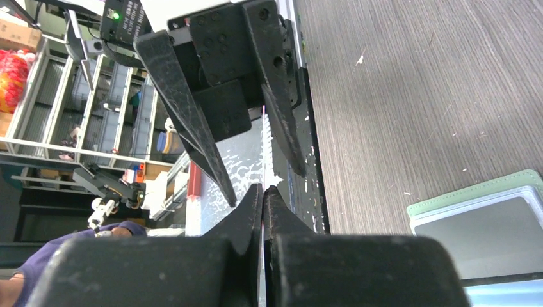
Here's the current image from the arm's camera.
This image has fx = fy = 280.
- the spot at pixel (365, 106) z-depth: 351 mm
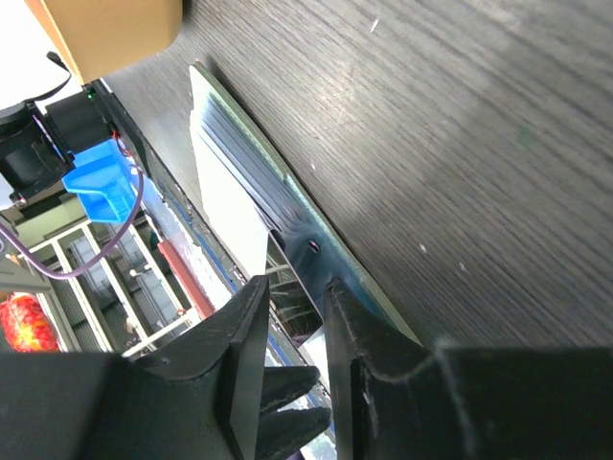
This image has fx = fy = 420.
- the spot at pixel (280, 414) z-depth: 186 mm
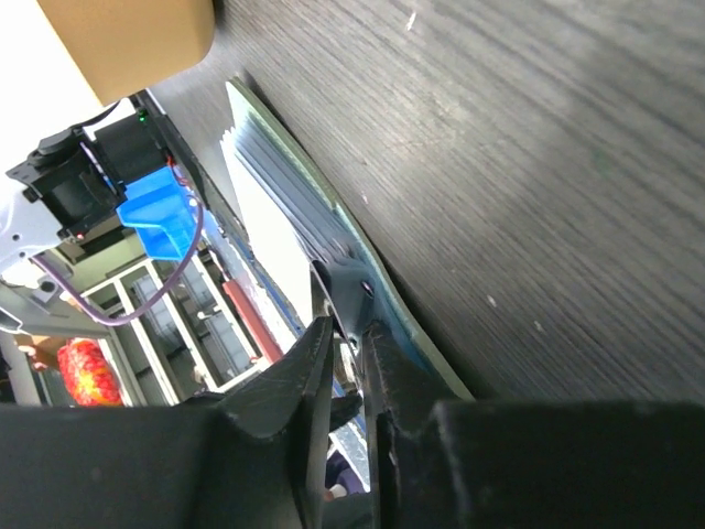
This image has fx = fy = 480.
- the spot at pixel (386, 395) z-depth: 85 mm
